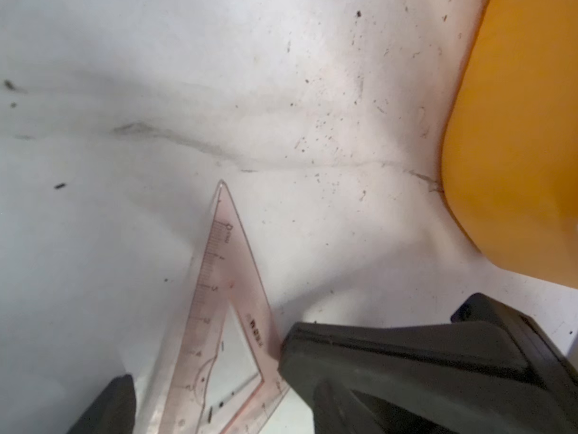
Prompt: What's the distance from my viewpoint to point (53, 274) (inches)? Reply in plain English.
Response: Point (53, 274) appears at a camera distance of 2.9 in.

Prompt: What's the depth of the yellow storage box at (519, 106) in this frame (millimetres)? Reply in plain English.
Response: The yellow storage box at (519, 106) sits 178 mm from the camera.

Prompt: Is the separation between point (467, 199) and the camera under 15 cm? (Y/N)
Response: N

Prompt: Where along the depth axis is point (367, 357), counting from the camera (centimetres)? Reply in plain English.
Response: The distance between the lens and point (367, 357) is 11.8 cm.

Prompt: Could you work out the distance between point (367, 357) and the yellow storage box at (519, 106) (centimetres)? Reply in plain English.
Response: The 3D distance between point (367, 357) and the yellow storage box at (519, 106) comes to 14.0 cm.

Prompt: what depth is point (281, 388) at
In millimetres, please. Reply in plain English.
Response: The camera sees point (281, 388) at a depth of 135 mm.

